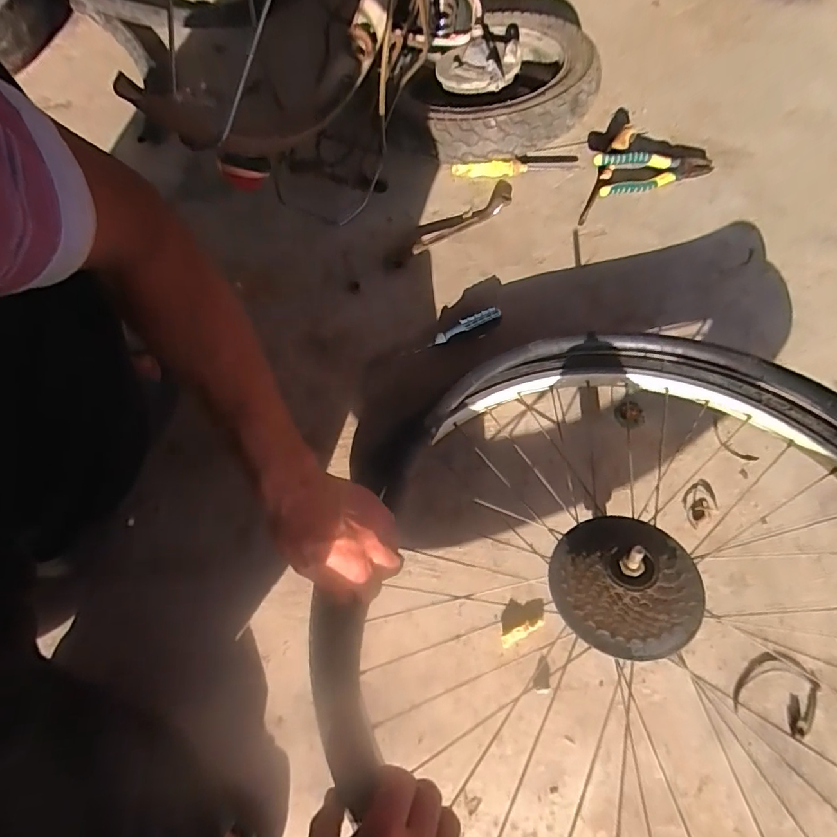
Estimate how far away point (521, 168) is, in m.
0.803
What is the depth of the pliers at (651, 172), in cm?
81.0
